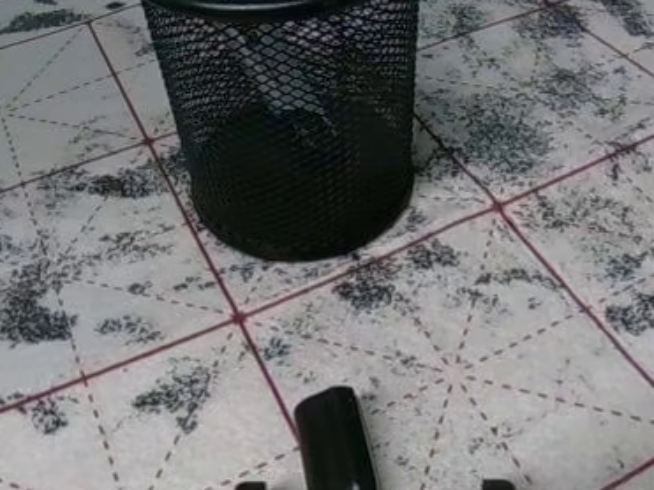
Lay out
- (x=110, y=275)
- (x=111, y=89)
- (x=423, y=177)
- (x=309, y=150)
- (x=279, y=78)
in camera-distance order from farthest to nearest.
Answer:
1. (x=111, y=89)
2. (x=423, y=177)
3. (x=110, y=275)
4. (x=309, y=150)
5. (x=279, y=78)

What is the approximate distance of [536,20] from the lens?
1.090 feet

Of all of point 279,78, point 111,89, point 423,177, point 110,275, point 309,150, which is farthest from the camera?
point 111,89

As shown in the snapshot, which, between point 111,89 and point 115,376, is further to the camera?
point 111,89

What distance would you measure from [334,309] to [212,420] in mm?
54

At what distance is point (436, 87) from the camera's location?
30.2 centimetres

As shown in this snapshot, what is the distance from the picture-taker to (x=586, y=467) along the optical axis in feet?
0.617

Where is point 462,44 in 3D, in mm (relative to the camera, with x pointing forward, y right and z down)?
(322, 62, -91)

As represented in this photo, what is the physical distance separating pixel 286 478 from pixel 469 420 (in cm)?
5.6

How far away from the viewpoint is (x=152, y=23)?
0.198 m

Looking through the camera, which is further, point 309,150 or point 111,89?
point 111,89

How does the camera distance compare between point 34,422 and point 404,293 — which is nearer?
point 34,422

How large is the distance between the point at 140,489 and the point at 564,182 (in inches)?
7.19

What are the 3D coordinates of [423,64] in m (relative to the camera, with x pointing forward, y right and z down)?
(0.314, 0.043, -0.080)

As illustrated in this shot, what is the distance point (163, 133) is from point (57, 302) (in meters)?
0.089

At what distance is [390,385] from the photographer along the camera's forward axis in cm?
20.9

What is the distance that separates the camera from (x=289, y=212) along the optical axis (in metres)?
0.228

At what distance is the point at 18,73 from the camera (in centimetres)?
32.6

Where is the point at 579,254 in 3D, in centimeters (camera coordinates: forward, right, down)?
(23.7, 8.7, 0.3)

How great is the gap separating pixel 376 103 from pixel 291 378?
8.7 centimetres

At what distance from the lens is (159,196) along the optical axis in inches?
10.54

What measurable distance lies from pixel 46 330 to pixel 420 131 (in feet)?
0.525

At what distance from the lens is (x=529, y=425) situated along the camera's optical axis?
19.8 cm
